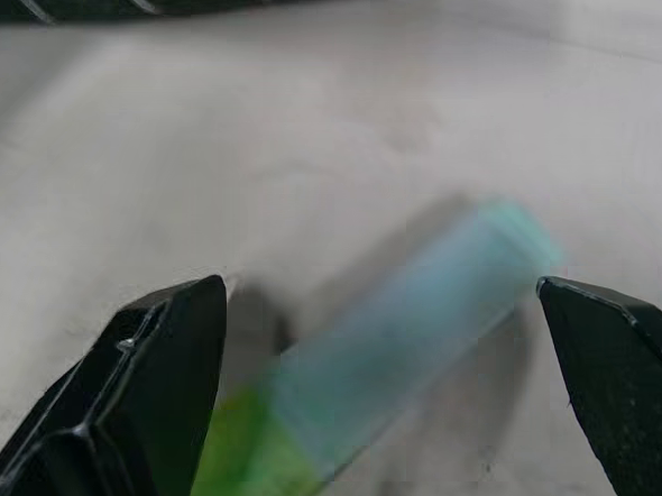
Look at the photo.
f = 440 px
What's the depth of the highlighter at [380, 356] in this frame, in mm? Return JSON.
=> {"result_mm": 96}
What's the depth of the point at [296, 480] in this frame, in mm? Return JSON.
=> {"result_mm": 84}
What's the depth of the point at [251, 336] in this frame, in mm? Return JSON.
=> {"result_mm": 105}
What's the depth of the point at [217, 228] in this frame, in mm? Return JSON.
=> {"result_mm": 120}
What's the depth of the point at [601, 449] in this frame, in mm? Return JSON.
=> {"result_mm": 77}
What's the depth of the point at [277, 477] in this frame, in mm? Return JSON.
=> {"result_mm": 84}
